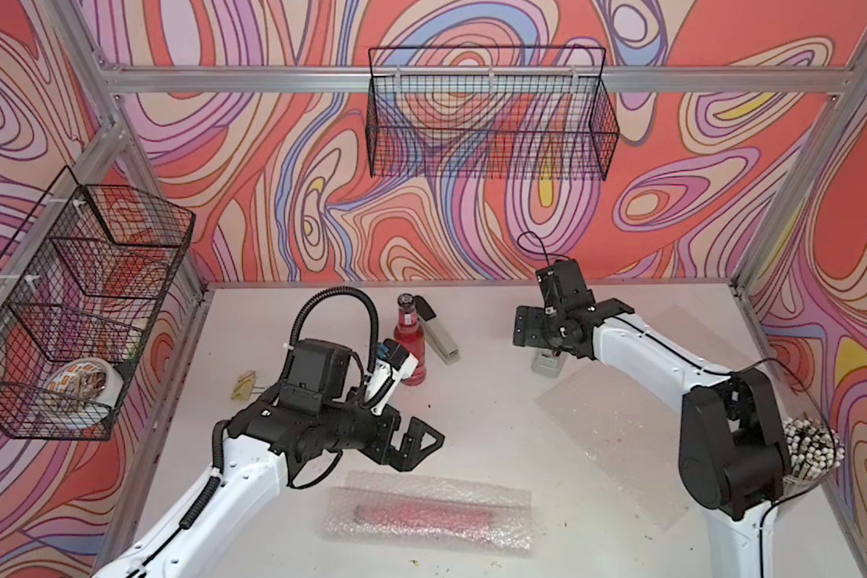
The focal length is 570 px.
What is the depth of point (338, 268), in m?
1.236
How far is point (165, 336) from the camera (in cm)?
114.9
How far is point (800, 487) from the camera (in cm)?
81.0
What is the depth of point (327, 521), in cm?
85.2
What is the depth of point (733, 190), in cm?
110.4
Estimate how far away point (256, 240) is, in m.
1.182
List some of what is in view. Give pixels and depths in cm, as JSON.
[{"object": "patterned bowl in basket", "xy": [84, 390], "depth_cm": 73.2}]
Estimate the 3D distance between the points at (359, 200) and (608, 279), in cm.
56.3
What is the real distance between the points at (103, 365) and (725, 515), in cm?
74.9
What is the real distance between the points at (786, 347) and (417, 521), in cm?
80.8
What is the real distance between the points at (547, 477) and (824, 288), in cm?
59.1
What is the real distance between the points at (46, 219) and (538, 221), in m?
0.828
